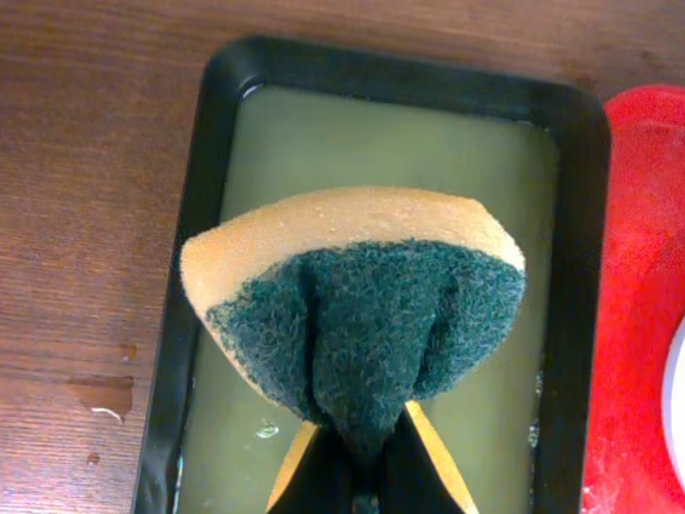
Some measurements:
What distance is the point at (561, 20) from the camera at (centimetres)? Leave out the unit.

25.5

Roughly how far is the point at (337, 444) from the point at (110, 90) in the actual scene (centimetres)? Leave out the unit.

24.4

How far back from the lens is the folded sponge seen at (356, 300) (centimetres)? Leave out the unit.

6.8

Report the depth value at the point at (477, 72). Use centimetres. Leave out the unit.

21.2

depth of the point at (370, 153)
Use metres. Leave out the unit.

0.245

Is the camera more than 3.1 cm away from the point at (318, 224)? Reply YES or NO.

YES

